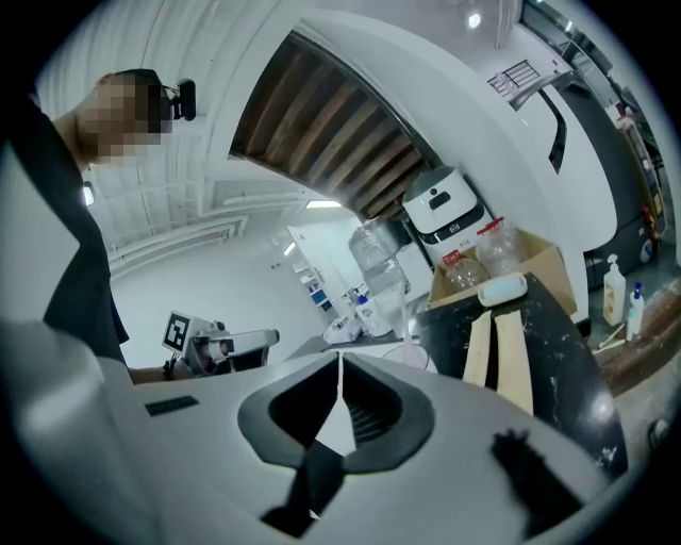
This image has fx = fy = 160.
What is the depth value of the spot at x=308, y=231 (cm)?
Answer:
~319 cm
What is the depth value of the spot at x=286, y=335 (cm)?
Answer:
~227 cm
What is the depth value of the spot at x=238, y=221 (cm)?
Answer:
~215 cm
